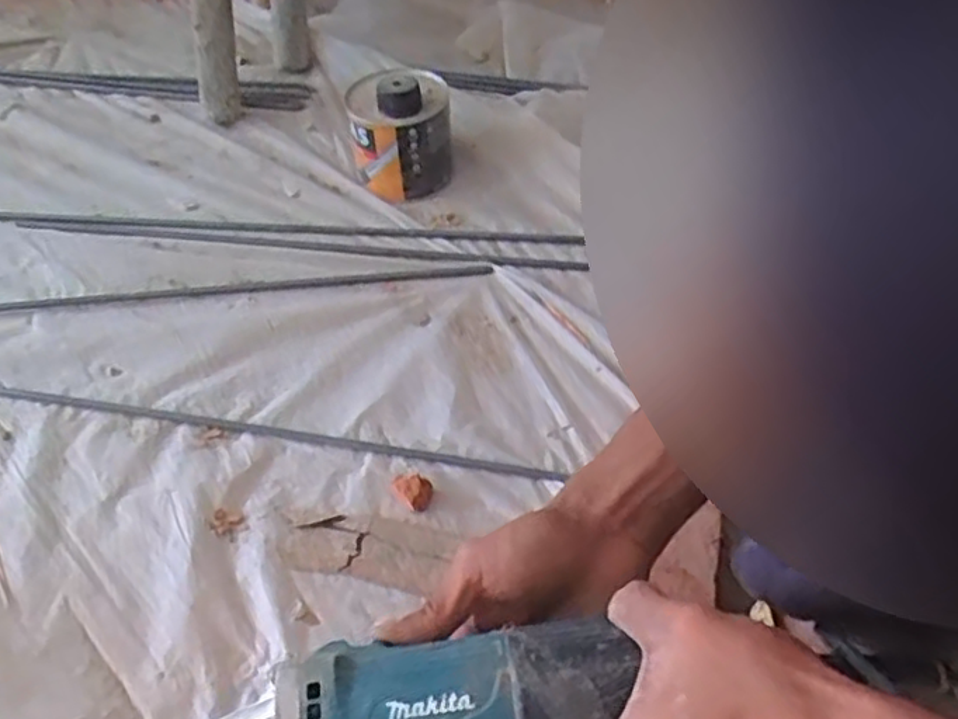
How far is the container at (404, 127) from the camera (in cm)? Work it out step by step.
Edge pixels: (400, 67), (400, 203)
Actual span ≈ 13.1 cm
Apparent span = 203 - 67 = 136 px
Focal length ≈ 810 px
Depth = focal length · actual span / apparent span = 810 · 13.1 / 136 = 78.0 cm
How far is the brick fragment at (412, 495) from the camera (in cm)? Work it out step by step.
Edge pixels: (391, 488), (433, 488)
Actual span ≈ 3.0 cm
Apparent span = 433 - 391 = 42 px
Depth = focal length · actual span / apparent span = 810 · 3.0 / 42 = 57.9 cm
